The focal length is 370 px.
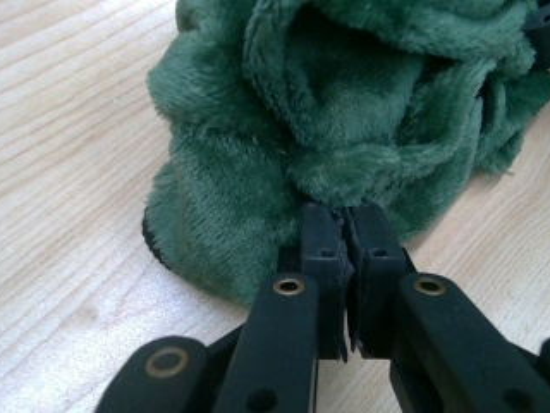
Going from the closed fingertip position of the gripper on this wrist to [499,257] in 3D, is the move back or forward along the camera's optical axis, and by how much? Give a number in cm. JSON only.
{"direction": "forward", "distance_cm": 2.6}

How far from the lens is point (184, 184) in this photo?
8.9cm

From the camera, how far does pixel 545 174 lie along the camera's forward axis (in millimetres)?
155

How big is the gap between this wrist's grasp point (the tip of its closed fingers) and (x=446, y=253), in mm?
55

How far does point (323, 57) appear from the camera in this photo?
0.340ft

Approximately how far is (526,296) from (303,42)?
12.2 centimetres

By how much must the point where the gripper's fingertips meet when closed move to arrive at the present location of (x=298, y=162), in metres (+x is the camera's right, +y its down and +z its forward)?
(-0.011, -0.018, -0.021)

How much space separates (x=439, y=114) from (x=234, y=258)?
0.234ft

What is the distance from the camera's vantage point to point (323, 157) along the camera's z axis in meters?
0.089

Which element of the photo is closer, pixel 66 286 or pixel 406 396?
pixel 406 396

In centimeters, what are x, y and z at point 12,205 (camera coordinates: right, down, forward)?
(-8.6, 0.0, 12.7)

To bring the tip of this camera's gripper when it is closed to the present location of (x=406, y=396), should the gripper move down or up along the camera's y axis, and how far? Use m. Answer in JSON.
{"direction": "down", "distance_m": 0.027}

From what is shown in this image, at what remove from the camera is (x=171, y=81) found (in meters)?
0.083

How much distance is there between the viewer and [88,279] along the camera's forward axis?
0.121m

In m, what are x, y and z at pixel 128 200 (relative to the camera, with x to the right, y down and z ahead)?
(-0.051, -0.002, 0.132)

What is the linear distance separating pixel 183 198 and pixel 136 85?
0.266 feet

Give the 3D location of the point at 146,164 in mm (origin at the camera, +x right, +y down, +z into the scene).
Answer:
(-46, -15, 138)

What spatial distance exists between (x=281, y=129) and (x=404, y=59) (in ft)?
0.146

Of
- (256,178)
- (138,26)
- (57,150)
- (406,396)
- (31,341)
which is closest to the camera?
(406,396)

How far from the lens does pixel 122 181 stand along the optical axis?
0.135 meters

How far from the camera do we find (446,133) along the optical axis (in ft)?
0.311

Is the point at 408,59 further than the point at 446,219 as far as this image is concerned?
No

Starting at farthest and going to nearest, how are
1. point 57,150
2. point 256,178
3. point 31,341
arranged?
point 57,150 → point 31,341 → point 256,178

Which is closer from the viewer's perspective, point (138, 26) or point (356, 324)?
point (356, 324)

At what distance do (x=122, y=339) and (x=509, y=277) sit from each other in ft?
0.452

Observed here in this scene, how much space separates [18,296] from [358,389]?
0.109 m

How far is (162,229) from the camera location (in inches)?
4.22
